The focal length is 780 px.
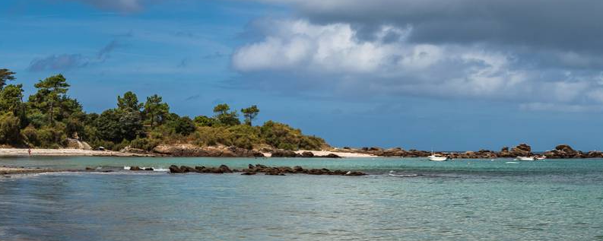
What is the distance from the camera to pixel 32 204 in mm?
30870

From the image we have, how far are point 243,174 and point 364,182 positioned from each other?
1613 cm

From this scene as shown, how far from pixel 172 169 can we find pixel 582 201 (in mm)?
42068

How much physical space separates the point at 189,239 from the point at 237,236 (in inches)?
62.5

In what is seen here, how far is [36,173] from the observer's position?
60004 mm

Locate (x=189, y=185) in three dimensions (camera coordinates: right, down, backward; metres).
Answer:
(-7.10, 4.14, -49.09)

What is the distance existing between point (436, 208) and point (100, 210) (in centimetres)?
1365

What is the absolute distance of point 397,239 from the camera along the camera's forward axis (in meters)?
21.2

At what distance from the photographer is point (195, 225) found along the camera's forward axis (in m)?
24.0

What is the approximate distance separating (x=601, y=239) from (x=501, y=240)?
9.77ft

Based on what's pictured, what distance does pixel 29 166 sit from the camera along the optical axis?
72.1 meters

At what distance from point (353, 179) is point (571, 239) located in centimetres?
4337

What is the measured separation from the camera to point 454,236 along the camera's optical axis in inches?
856

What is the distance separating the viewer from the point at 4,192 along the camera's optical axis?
36.9 meters

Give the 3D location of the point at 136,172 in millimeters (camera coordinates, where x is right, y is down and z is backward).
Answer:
(-14558, 4637, -68011)

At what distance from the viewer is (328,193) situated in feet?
145

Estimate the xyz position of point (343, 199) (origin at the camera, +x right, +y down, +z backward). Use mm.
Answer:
(1999, 3911, -39134)

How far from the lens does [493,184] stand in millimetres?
56624
